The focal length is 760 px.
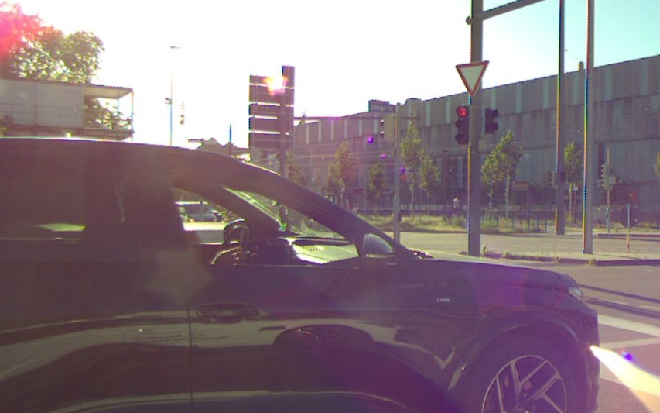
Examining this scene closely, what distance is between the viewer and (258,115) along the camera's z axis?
33.5 m

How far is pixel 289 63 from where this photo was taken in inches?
1332

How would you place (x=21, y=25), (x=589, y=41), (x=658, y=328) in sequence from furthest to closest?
1. (x=21, y=25)
2. (x=589, y=41)
3. (x=658, y=328)

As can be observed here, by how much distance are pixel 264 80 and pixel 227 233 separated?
2930cm

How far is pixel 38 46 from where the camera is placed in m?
68.7

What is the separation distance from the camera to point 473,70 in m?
15.9

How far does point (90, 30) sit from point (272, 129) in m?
41.7

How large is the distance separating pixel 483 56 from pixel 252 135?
738 inches

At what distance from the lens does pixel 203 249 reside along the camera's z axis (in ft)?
16.1

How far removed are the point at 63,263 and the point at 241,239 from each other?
1849 mm

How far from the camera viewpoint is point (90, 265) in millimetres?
3147

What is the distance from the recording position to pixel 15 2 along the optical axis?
67.2 meters

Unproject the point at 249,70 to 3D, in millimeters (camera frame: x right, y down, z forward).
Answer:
(-3328, -5623, 33410)

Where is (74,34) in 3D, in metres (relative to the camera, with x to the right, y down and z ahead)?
(-21.66, -14.32, 69.40)

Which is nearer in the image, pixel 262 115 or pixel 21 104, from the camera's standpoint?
pixel 262 115

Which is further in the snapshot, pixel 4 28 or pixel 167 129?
pixel 4 28

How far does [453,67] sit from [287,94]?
1854 cm

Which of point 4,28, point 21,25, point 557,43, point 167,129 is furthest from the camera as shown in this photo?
point 21,25

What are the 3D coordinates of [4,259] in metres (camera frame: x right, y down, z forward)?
(-1.17, 0.19, 2.99)

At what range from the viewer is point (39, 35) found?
2638 inches

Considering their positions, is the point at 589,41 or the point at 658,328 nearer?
the point at 658,328

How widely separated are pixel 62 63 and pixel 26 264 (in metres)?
71.4

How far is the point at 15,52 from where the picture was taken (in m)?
65.7
